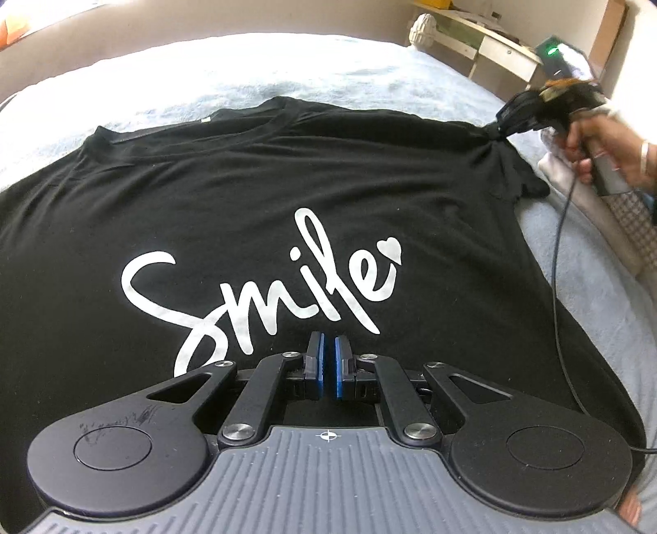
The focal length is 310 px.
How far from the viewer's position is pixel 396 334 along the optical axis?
167 millimetres

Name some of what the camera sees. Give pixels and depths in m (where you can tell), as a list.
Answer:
- grey-blue blanket (288,70): 0.392 m
- black T-shirt (288,185): 0.221 m
- cable (554,267)

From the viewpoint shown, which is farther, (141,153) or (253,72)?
(253,72)

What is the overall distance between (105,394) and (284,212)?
0.157 meters

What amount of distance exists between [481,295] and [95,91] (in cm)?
55.6

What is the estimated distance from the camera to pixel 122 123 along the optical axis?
25.4cm

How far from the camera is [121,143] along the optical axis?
0.220 meters

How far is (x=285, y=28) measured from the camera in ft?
3.319

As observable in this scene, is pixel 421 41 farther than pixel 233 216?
Yes

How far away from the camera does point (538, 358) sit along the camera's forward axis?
17.3 centimetres

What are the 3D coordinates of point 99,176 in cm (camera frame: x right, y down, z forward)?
(-18.6, -7.7, 18.8)

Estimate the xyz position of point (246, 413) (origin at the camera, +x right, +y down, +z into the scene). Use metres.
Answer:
(-0.021, 0.035, 0.069)

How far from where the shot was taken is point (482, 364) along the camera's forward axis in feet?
0.539

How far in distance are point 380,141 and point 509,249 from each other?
0.161m

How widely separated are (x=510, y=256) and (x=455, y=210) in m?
0.061

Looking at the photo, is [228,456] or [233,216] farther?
[233,216]

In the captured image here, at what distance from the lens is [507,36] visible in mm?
912

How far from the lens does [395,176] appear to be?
0.833 feet
